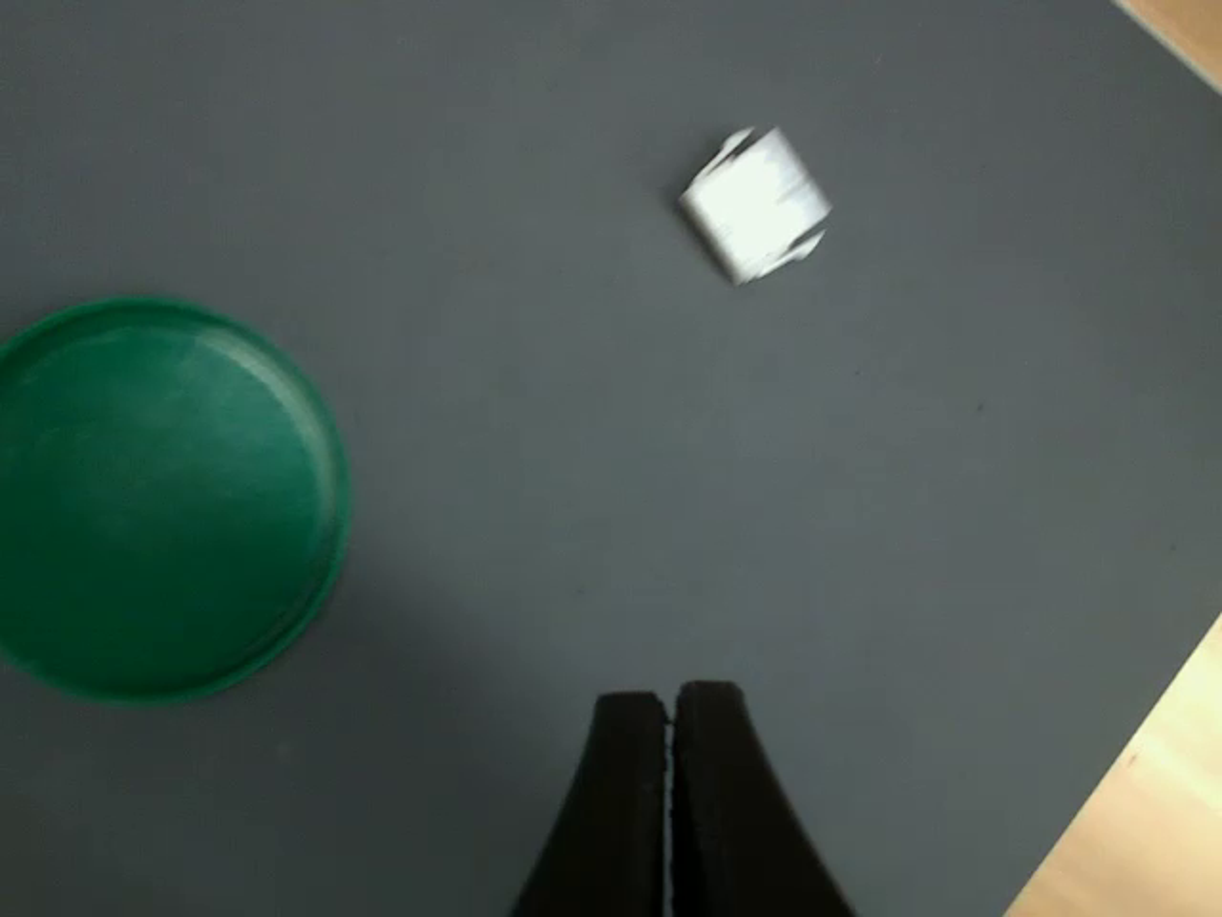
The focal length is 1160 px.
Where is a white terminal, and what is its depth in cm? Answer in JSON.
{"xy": [753, 203], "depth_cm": 26.2}
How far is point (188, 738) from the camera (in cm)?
26.4
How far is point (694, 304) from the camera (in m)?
0.274
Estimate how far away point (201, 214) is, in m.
0.259
